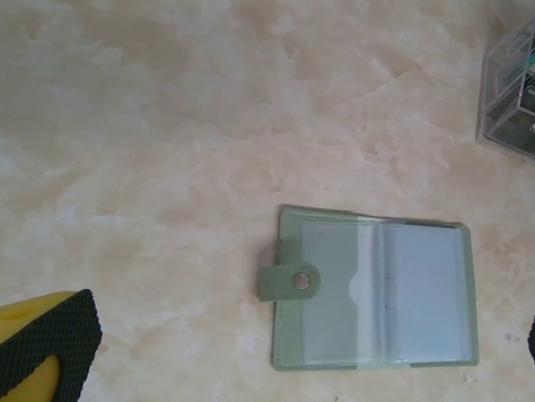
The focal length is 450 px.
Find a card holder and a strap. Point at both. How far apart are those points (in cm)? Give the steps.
Card holder: at (373, 293), depth ≈ 31.4 cm
Strap: at (290, 281), depth ≈ 27.5 cm
Offset in the image plane ≈ 6.0 cm
Depth offset = 31.4 − 27.5 = 3.9 cm
Total distance = √(offset in the image plane² + depth offset²) = √(6.0² + 3.9²) = 7.2 cm
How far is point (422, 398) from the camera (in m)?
0.309
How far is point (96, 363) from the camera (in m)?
0.249
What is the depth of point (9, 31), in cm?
28.4
